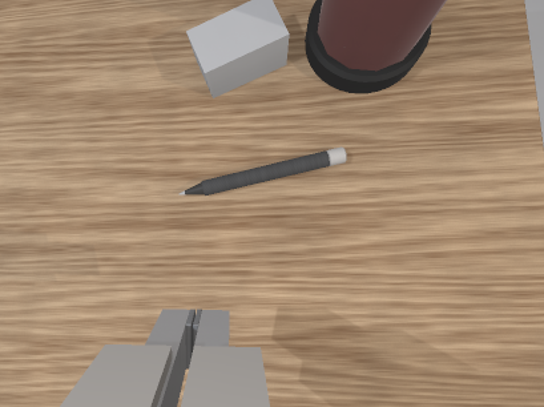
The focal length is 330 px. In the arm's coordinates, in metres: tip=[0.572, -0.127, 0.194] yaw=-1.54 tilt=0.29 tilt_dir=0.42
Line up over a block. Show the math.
Block: pixel (240, 44)
Spot straight below the gripper: (223, 303)
Gap right in the image: about 0.013 m
Gap up in the image: about 0.188 m
Image right, in the arm's axes = (cos(yaw), sin(yaw)) = (cos(-1.54), sin(-1.54)) = (0.031, -1.000)
Image up, in the arm's axes = (-sin(yaw), cos(yaw)) = (1.000, 0.031)
Move = gap right * image right + gap up * image up = 0.013 * (0.031, -1.000) + 0.188 * (1.000, 0.031) = (0.188, -0.007) m
New position = tip + move = (0.572, -0.127) + (0.188, -0.007) = (0.760, -0.134) m
Length of the move = sqrt(0.188^2 + (-0.007)^2) = 0.188 m
Already lined up (within 0.02 m)? 0.188 >= 0.02, so no
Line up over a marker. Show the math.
Marker: pixel (268, 172)
Spot straight below the gripper: (223, 303)
Gap right in the image: about 0.034 m
Gap up in the image: about 0.100 m
Image right, in the arm's axes = (cos(yaw), sin(yaw)) = (cos(-1.54), sin(-1.54)) = (0.031, -1.000)
Image up, in the arm's axes = (-sin(yaw), cos(yaw)) = (1.000, 0.031)
Move = gap right * image right + gap up * image up = 0.034 * (0.031, -1.000) + 0.100 * (1.000, 0.031) = (0.101, -0.031) m
New position = tip + move = (0.572, -0.127) + (0.101, -0.031) = (0.673, -0.158) m
Length of the move = sqrt(0.101^2 + (-0.031)^2) = 0.106 m
Already lined up (within 0.02 m)? 0.106 >= 0.02, so no
